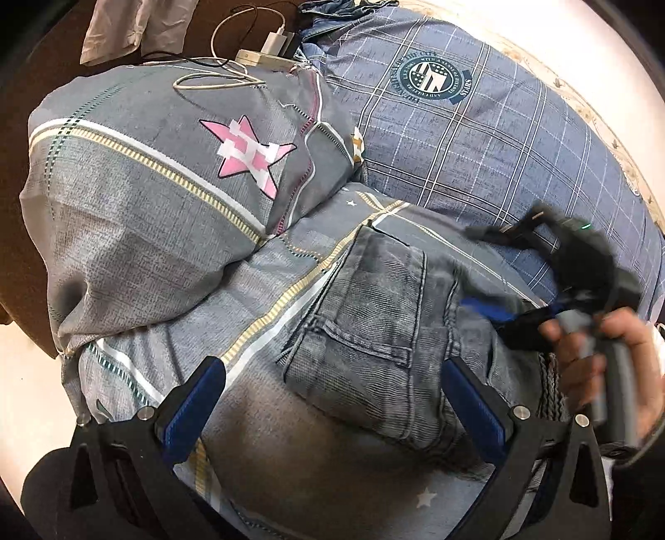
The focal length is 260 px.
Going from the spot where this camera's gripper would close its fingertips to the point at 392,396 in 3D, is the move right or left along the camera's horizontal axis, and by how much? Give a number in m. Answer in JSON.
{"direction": "right", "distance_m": 0.032}

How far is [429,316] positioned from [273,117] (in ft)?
0.831

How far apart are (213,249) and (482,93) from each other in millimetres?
545

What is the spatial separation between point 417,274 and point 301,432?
0.144 metres

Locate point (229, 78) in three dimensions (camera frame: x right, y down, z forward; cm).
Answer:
(-12.6, -25.6, 22.1)

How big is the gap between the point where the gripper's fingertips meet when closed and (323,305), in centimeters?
4.7

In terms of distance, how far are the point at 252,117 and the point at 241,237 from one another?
0.142m

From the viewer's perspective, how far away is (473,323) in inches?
6.95

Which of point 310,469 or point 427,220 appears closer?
point 310,469

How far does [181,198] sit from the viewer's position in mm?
140

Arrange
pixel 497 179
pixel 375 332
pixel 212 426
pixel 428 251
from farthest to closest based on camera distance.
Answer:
pixel 497 179
pixel 428 251
pixel 375 332
pixel 212 426

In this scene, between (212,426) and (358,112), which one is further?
(358,112)

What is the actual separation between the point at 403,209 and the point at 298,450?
0.367 meters

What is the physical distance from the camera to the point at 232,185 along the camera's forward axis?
0.179 metres

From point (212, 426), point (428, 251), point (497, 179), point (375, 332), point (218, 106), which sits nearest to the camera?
point (212, 426)

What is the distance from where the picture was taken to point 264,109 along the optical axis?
231mm

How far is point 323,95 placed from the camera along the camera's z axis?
31.8 centimetres

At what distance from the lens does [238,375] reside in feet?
0.477

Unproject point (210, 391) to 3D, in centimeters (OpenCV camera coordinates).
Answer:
(-4.9, 4.3, 8.8)

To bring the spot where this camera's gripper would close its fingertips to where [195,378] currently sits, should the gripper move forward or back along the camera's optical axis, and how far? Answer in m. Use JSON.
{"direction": "back", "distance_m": 0.045}

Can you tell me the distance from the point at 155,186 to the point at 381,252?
181mm

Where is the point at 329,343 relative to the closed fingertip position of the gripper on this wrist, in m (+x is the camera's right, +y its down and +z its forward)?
(-0.001, -0.001, 0.010)

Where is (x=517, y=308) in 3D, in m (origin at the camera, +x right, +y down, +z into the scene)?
(0.193, 0.024, 0.213)

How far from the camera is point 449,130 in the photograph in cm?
37.8

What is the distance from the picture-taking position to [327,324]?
158mm

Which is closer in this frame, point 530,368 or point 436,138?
point 530,368

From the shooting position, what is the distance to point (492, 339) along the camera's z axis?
6.81 inches
